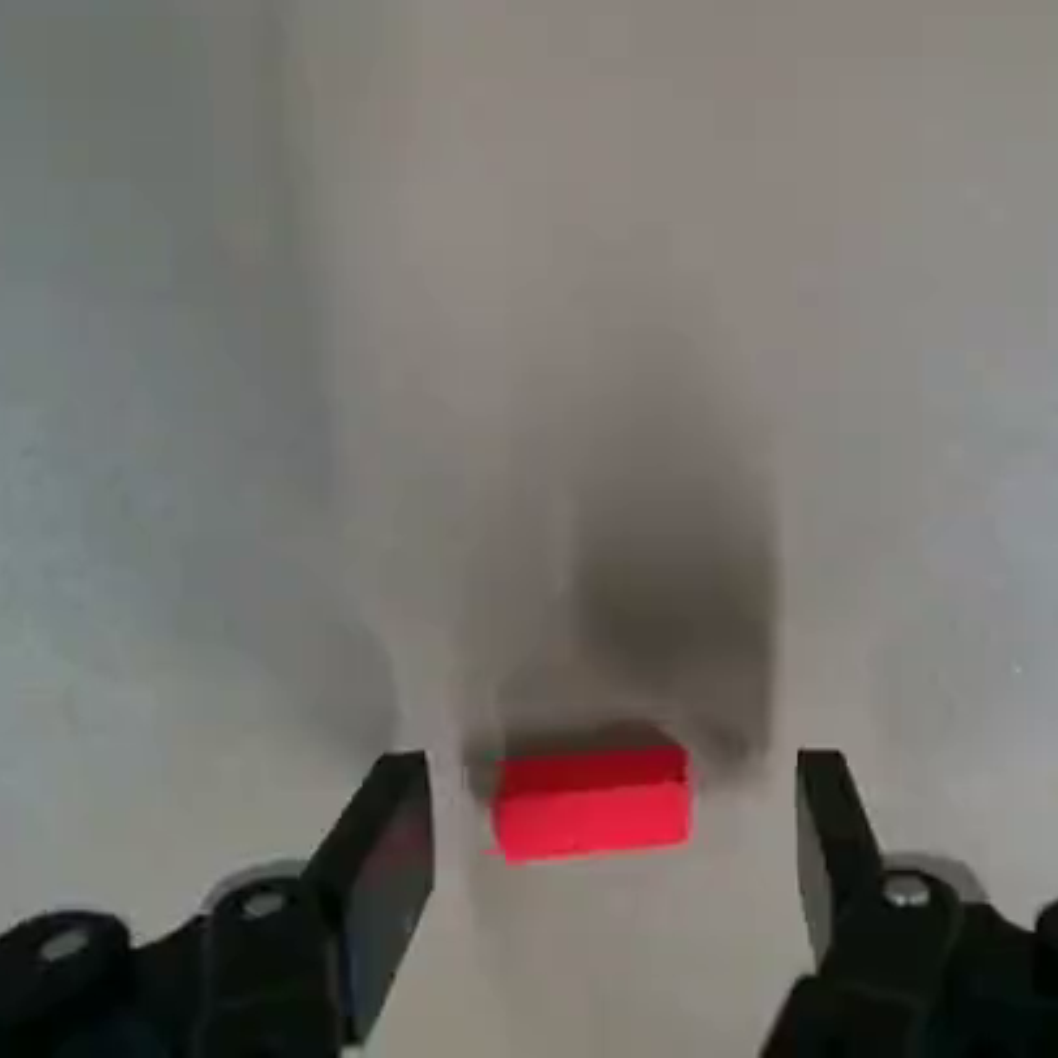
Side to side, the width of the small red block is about 16 mm.
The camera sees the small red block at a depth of 160 mm.
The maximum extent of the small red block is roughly 32 mm.
